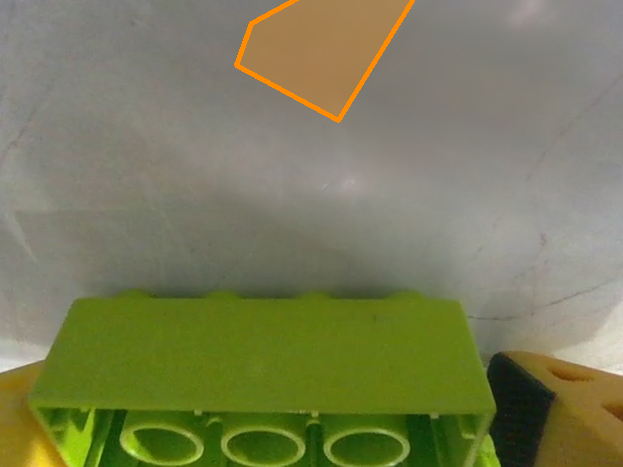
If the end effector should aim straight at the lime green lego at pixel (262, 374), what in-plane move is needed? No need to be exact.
Adjust 0 cm left and 2 cm up.

